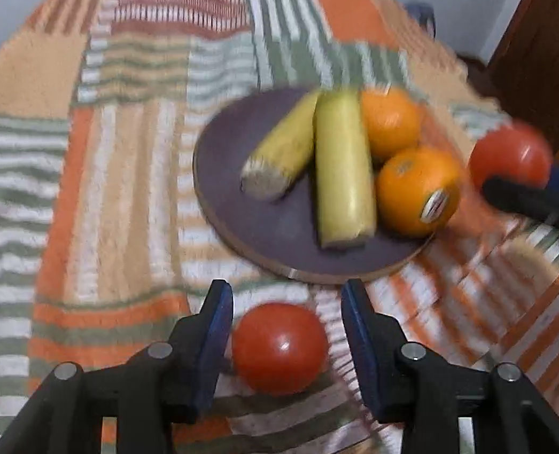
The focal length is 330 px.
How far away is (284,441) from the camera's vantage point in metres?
0.144

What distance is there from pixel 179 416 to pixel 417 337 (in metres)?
0.160

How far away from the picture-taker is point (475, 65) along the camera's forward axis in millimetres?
1739

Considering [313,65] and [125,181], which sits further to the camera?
[313,65]

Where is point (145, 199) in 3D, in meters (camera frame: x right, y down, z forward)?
(-0.091, -0.018, 0.208)

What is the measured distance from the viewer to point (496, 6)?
1.345 m

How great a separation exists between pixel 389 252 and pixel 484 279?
3.36 inches

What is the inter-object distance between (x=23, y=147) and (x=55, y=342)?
17.2cm

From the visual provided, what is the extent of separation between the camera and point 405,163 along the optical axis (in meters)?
0.201

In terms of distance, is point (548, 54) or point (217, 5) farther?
point (548, 54)

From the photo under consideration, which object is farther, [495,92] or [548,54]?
[495,92]

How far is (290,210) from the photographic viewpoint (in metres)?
0.228

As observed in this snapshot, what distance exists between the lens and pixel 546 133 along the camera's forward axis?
1.408 meters

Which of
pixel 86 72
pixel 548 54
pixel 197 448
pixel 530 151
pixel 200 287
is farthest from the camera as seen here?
pixel 548 54

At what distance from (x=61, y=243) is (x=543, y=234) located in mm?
425

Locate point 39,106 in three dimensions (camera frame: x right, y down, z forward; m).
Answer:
(-0.231, -0.110, 0.235)

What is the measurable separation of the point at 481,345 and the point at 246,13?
0.434 m

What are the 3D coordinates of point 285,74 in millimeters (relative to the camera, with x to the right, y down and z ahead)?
(6, -164, 327)

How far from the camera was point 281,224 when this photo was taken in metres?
0.218

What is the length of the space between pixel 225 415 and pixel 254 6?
0.443 meters

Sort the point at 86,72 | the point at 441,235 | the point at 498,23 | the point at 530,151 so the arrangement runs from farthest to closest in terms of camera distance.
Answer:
the point at 498,23 > the point at 86,72 > the point at 441,235 > the point at 530,151

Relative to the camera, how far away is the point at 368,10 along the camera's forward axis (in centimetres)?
41.8

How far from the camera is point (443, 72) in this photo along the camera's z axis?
1.347 feet
